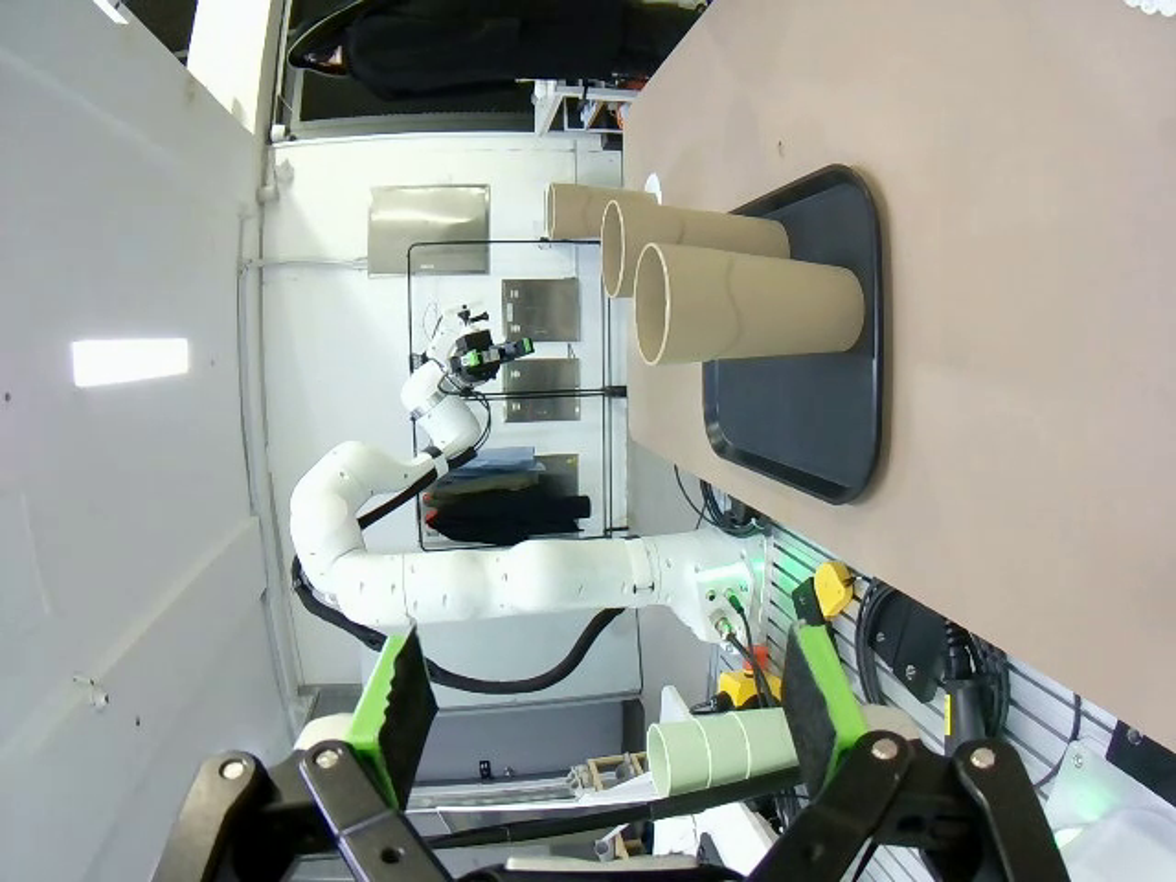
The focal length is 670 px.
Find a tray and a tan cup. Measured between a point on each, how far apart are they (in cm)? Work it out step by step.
Tray: at (794, 418), depth ≈ 57.7 cm
Tan cup: at (708, 304), depth ≈ 42.4 cm
Difference across the image ≈ 12.2 cm
Depth difference = 57.7 - 42.4 = 15.3 cm
Straight-line distance = √(difference across the image² + depth difference²) = √(12.2² + 15.3²) = 19.6 cm
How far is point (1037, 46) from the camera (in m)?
0.253
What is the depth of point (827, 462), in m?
0.525
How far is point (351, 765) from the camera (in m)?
0.093
